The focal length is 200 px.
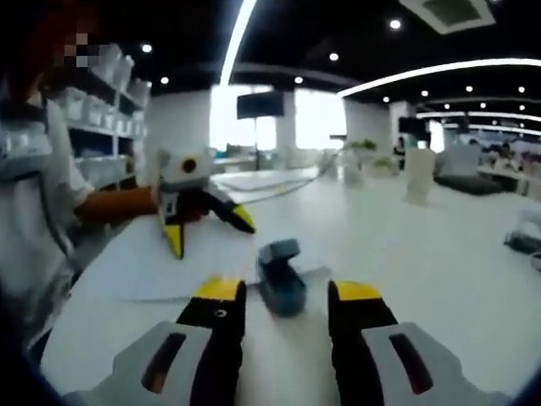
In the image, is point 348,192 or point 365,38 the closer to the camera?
point 348,192

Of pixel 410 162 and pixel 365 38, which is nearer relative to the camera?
pixel 410 162

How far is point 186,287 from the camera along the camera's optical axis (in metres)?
0.166

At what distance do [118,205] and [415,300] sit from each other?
505mm

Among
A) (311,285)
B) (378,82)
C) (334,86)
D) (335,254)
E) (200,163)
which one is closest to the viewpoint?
(311,285)

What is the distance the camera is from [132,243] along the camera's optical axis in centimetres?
24.6

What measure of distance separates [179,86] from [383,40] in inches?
174.65

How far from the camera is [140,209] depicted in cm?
35.8

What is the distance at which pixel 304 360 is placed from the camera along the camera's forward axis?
9.1 cm

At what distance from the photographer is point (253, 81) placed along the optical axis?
4177mm

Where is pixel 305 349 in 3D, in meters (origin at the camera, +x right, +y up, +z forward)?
(0.021, -0.095, 0.100)

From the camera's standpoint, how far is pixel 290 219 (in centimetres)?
34.3

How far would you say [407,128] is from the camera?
322.3cm

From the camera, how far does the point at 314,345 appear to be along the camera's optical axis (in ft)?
0.336

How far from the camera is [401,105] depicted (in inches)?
178.88

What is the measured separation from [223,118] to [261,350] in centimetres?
472.2

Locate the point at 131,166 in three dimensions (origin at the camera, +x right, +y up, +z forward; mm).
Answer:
(-2090, 510, 2401)

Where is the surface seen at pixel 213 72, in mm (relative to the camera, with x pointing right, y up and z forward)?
(-1291, 2812, 3505)

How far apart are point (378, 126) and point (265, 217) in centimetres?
621.3

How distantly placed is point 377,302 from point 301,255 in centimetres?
14.6

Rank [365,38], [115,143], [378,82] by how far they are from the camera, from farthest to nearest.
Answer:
[378,82], [365,38], [115,143]

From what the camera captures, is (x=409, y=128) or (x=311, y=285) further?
(x=409, y=128)

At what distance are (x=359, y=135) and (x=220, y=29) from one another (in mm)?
4513
